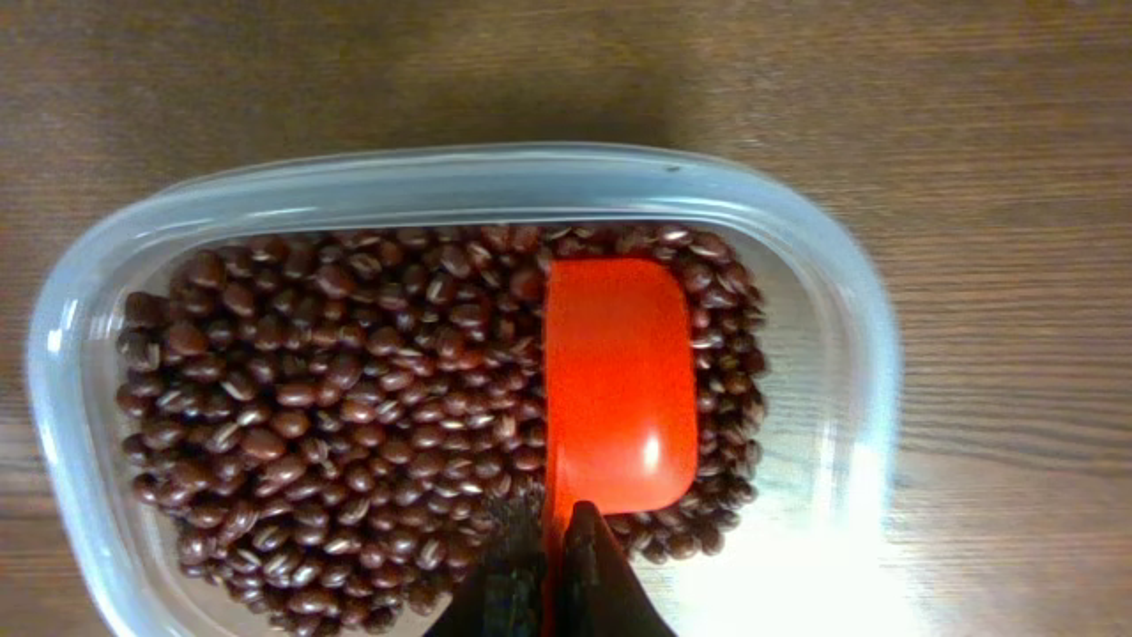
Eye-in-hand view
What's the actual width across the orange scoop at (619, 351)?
It measures about 0.028 m.
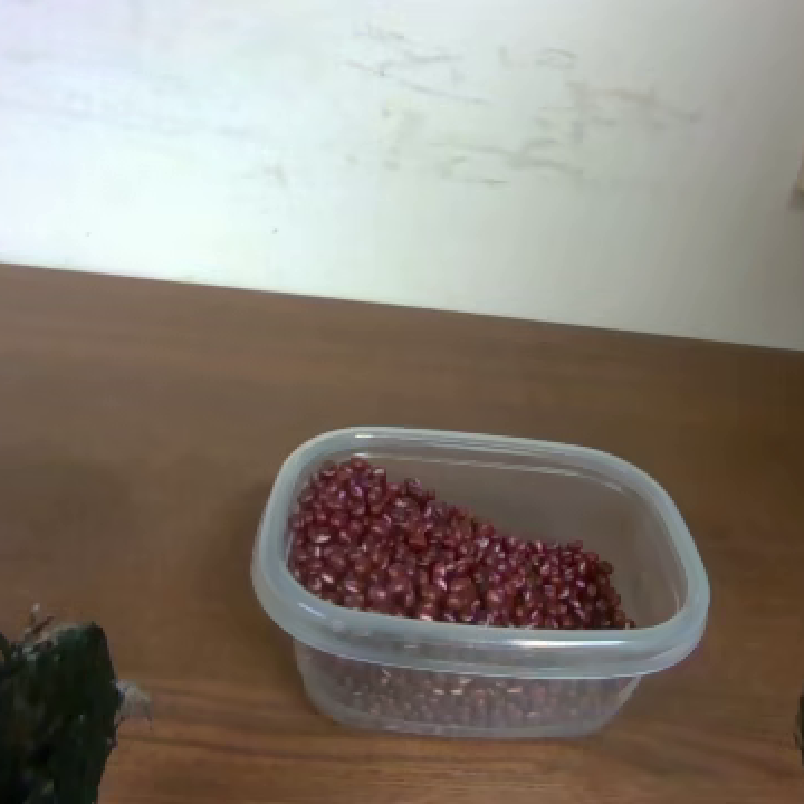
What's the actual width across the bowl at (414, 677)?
It measures about 0.156 m.
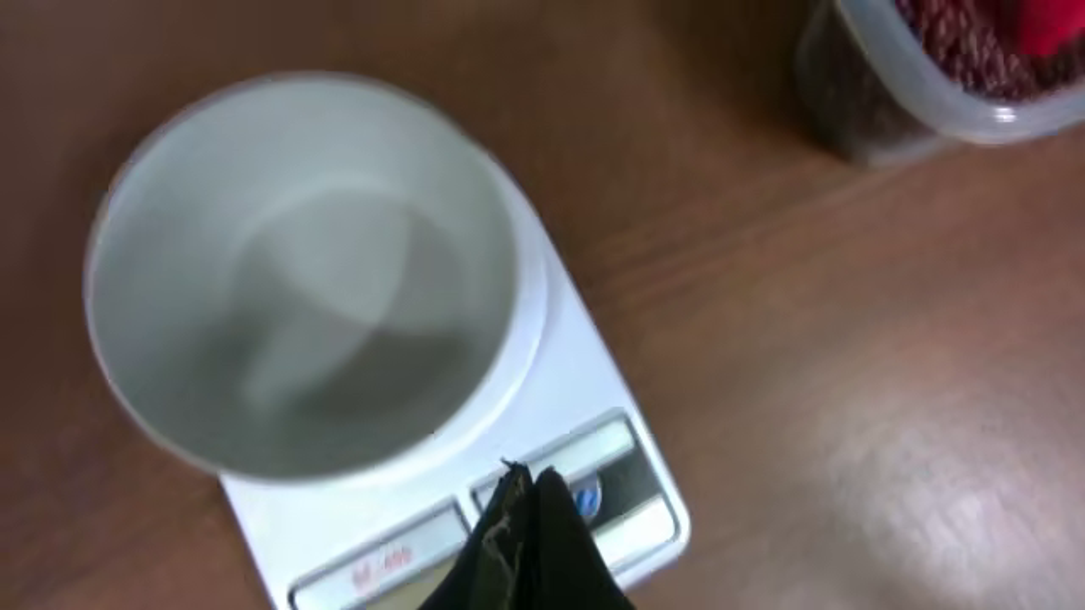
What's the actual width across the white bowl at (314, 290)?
It measures about 0.146 m.
